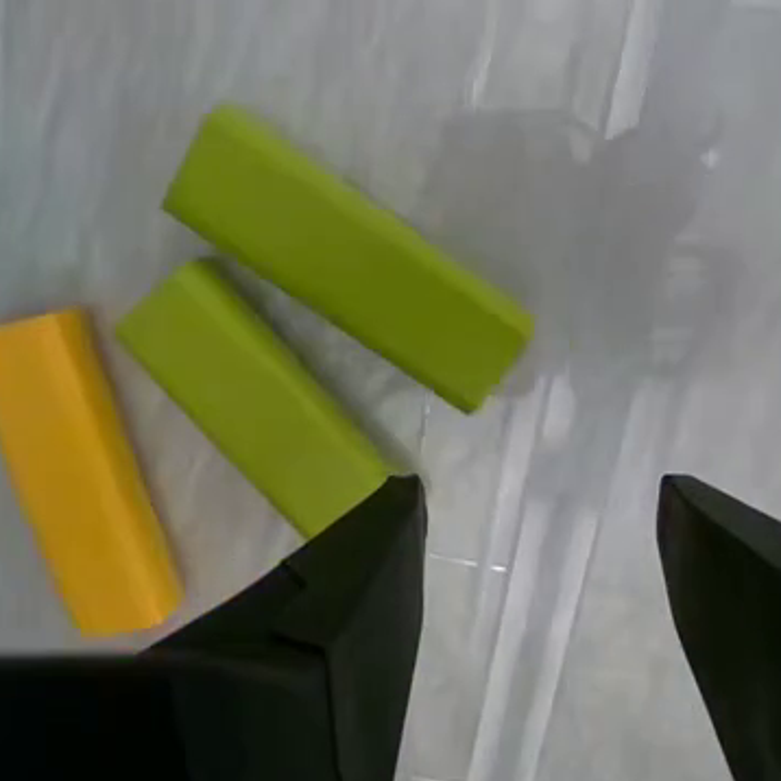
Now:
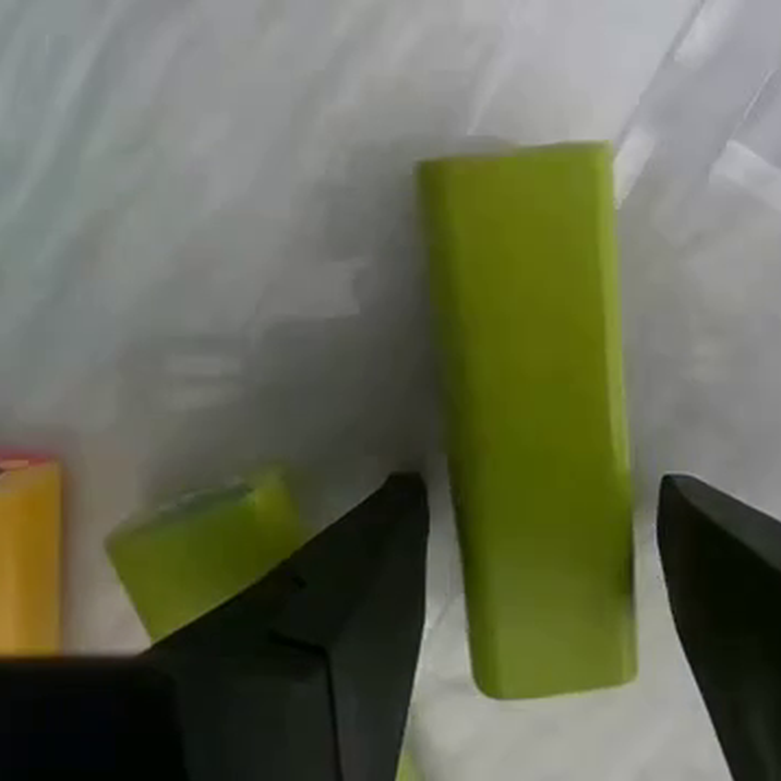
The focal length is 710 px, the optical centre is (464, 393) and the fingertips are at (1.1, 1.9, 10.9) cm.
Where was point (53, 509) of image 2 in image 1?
[87, 335]
